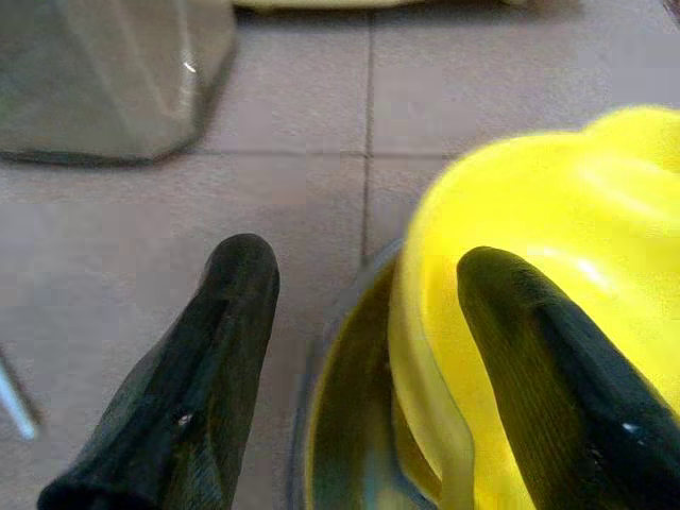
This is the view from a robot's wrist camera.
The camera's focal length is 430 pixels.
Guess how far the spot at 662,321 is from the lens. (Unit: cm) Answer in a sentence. I'd estimate 13.5 cm.
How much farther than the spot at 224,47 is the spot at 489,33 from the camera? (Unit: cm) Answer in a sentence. The spot at 489,33 sits 3.6 cm further back.
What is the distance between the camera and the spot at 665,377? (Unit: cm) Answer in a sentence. The camera is 13.0 cm from the spot at 665,377.
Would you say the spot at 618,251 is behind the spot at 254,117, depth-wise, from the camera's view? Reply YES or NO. NO
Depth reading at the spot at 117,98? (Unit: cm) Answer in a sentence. I'd say 16.1 cm.
